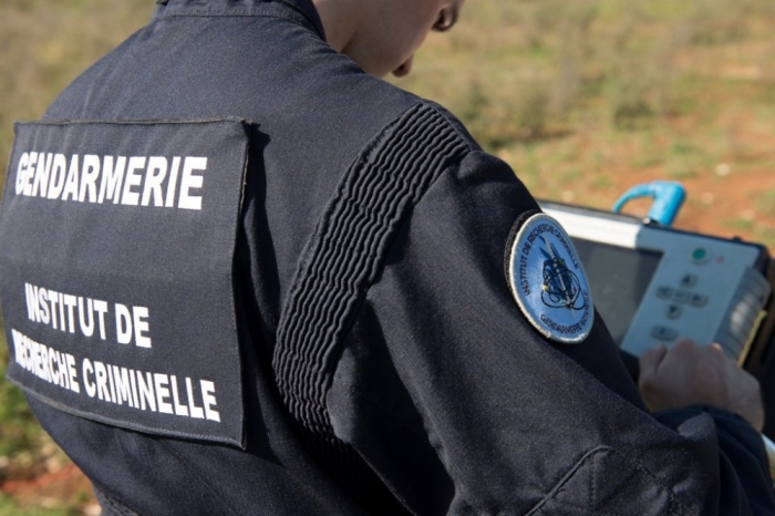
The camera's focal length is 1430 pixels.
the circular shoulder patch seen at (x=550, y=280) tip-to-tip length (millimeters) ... 95
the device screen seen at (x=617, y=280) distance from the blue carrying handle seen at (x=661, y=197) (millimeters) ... 165
